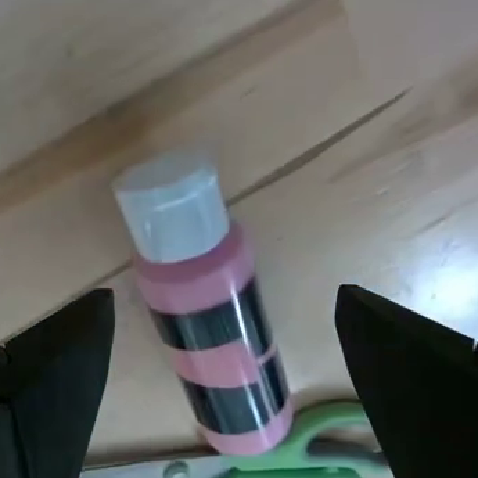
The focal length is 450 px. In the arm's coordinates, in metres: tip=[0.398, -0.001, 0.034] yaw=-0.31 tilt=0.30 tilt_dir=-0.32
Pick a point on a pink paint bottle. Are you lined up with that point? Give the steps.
Pink paint bottle: at (193, 259)
Going straight down, the gripper lands at: (219, 290)
Gap right in the picture ≈ -0.007 m
Gap up in the picture ≈ 0.008 m
Picture right, in the arm's axes = (cos(yaw), sin(yaw)) = (cos(-0.31), sin(-0.31)) = (0.952, -0.305)
Picture up, in the arm's axes = (-sin(yaw), cos(yaw)) = (0.305, 0.952)
Move = gap right × picture right + gap up × picture up = -0.007 × (0.952, -0.305) + 0.008 × (0.305, 0.952) = (-0.004, 0.010) m
Goal = tip + move = (0.398, -0.001) + (-0.004, 0.010) = (0.394, 0.009) m
Length of the move = √((-0.004)² + 0.010²) = 0.011 m
Lined up (within 0.02 m)? 0.011 < 0.02, so yes
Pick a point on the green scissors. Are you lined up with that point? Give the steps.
Green scissors: at (311, 462)
Going straight down, the gripper lands at: (219, 290)
Gap right in the picture ≈ 0.054 m
Gap up in the picture ≈ -0.104 m
Picture right, in the arm's axes = (cos(yaw), sin(yaw)) = (cos(-0.31), sin(-0.31)) = (0.952, -0.305)
Picture up, in the arm's axes = (-sin(yaw), cos(yaw)) = (0.305, 0.952)
Move = gap right × picture right + gap up × picture up = 0.054 × (0.952, -0.305) + (-0.104) × (0.305, 0.952) = (0.020, -0.115) m
Goal = tip + move = (0.398, -0.001) + (0.020, -0.115) = (0.418, -0.116) m
Length of the move = √(0.020² + (-0.115)²) = 0.117 m
Lined up (within 0.02 m)? 0.117 ≥ 0.02, so no
